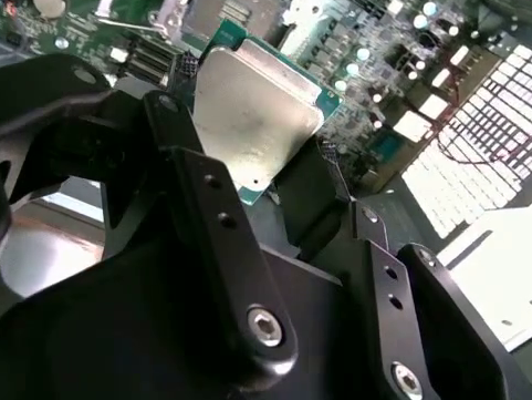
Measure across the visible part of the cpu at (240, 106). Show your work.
True size: about 4.4 cm
Opposite edges: (196, 69), (295, 152)
Size in the image = sqrt((295 - 196)^2 + (152 - 69)^2) = 129 px
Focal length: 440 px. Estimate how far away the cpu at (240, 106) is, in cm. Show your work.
Depth = focal length * true size / size in the image = 440 * 4.4 / 129 = 15.0 cm
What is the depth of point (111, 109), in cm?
11.2
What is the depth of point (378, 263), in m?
0.102
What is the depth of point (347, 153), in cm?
37.2
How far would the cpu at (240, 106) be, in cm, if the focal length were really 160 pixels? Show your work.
Depth = focal length * true size / size in the image = 160 * 4.4 / 129 = 5.5 cm
